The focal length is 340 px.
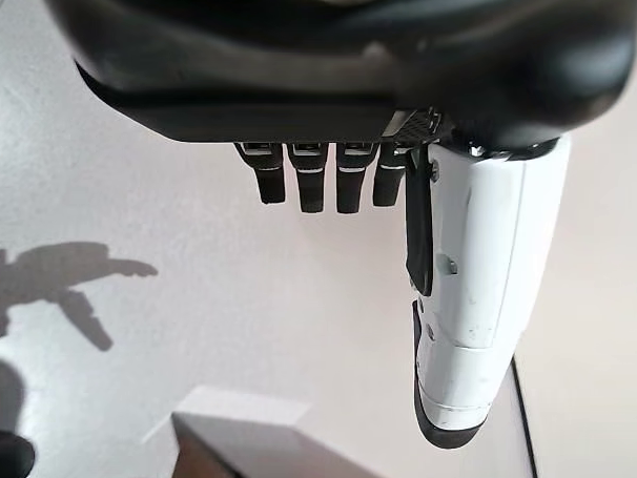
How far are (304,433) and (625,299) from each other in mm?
1448

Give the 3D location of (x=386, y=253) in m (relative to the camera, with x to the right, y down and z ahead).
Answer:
(0.230, 0.050, 1.142)

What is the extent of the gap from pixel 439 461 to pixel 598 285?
1.026 m

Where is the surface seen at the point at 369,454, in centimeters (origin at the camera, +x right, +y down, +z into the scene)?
(13.1, 55.2, 87.9)

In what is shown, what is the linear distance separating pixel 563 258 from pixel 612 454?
879 mm

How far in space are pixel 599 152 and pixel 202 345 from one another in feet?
5.380

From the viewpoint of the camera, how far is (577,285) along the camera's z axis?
58.73 inches

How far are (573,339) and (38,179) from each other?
1963mm

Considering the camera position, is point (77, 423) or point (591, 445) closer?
point (77, 423)

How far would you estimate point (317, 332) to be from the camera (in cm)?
85.3

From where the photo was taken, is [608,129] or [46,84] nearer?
[46,84]

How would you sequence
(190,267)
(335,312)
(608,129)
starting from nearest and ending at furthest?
(190,267), (335,312), (608,129)

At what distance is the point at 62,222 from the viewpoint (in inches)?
21.27

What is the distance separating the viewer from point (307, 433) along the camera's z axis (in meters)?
0.763

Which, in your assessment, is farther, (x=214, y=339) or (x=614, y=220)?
(x=614, y=220)

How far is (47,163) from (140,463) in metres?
0.482

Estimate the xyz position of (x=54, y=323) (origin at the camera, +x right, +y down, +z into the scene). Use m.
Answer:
(-0.376, 0.120, 0.506)

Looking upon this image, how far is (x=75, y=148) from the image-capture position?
0.575 meters

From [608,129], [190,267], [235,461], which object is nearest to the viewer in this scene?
[235,461]

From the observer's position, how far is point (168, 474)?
0.559 m

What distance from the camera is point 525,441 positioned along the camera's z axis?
5.385 feet

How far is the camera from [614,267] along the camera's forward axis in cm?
137.7

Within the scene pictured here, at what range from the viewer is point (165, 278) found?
628 millimetres
